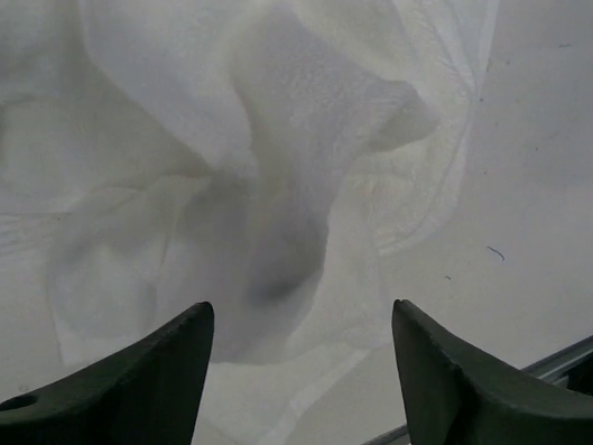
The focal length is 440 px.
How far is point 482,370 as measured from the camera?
8.4 cm

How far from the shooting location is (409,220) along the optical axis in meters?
0.270

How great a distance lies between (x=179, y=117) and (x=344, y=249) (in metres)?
0.118

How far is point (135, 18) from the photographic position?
18.3cm

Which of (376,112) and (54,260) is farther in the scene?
(376,112)

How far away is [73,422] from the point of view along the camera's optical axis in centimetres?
6.6

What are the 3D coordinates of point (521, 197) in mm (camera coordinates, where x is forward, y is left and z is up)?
(301, -161, 18)

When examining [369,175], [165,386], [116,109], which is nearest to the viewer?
[165,386]

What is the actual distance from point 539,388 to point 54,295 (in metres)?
0.206

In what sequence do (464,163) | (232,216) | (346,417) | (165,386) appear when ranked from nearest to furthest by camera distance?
(165,386), (232,216), (464,163), (346,417)

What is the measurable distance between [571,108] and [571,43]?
1.70 inches

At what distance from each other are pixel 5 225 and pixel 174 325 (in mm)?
118

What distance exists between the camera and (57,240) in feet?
0.661

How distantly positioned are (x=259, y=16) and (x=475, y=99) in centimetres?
13.8

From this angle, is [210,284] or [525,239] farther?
[525,239]

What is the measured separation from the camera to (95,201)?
0.662ft

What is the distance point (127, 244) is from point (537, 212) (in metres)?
0.279

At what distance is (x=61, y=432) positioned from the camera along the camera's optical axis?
6.3 centimetres

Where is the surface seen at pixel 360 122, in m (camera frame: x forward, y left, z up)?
(0.235, -0.035, 0.054)

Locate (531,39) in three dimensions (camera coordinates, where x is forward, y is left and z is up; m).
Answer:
(0.257, -0.143, 0.111)

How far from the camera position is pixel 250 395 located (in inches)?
10.73

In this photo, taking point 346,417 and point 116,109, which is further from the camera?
point 346,417

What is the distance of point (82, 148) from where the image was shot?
192mm
